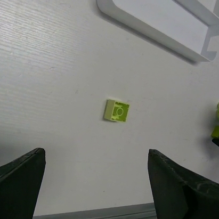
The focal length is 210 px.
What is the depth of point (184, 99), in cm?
44.8
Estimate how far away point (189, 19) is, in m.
0.397
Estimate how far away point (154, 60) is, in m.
0.378
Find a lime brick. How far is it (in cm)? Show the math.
Pixel: (117, 111)
Edge pixels: (104, 108), (127, 113)
Span in pixels = sqrt((127 - 104)^2 + (113 - 108)^2) = 24 px
Real span: about 3.9 cm
Distance = focal length * real span / span in pixels = 210 * 3.9 / 24 = 34.1 cm
